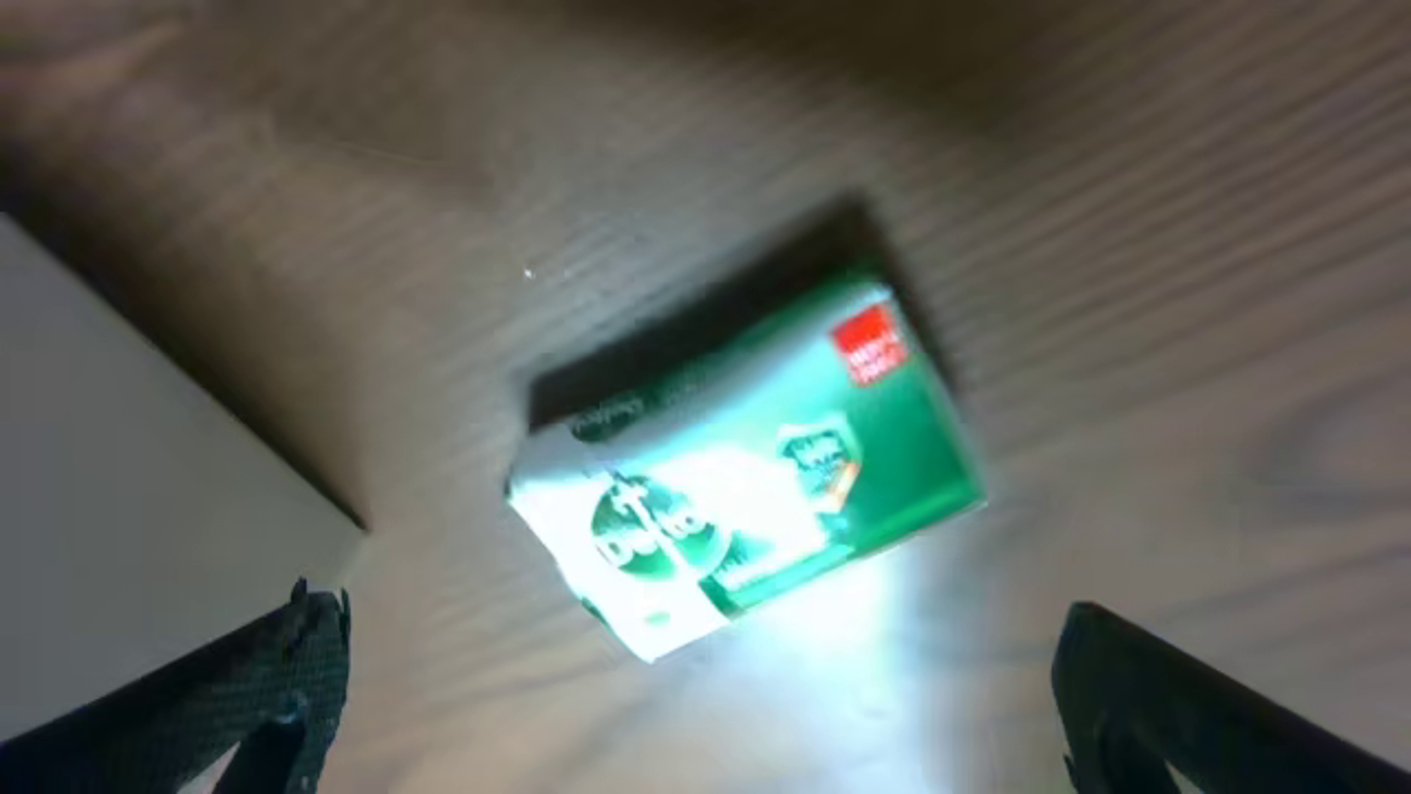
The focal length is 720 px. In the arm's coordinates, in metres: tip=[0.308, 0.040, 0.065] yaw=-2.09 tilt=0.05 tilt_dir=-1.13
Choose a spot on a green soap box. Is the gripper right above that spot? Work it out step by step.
Green soap box: at (752, 470)
Where the gripper would land: (693, 478)
Error right in the image ≈ 0.012 m
Error up in the image ≈ 0.002 m
Image right, in the arm's axes = (cos(yaw), sin(yaw)) = (cos(-2.09), sin(-2.09)) = (-0.496, -0.868)
Image up, in the arm's axes = (-sin(yaw), cos(yaw)) = (0.868, -0.496)
Move = error right × image right + error up × image up = 0.012 × (-0.496, -0.868) + 0.002 × (0.868, -0.496) = (-0.004, -0.011) m
Goal = tip + move = (0.308, 0.040) + (-0.004, -0.011) = (0.304, 0.029) m
Distance to move = √((-0.004)² + (-0.011)²) = 0.012 m
Lined up (within 0.02 m)? 0.012 < 0.02, so yes
